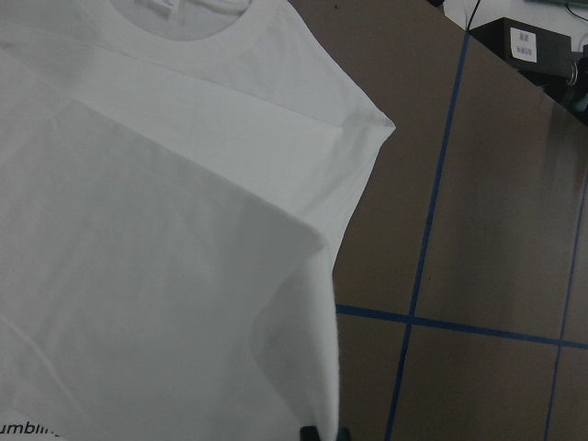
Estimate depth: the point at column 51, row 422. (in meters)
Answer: 0.268 meters
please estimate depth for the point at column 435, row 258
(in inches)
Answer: 22.2 inches
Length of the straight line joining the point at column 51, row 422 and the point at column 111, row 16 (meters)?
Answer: 0.299 meters
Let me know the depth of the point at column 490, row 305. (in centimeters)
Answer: 63.4 centimeters
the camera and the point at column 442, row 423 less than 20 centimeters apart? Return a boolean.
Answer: False
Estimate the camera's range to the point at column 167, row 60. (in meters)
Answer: 0.365 meters
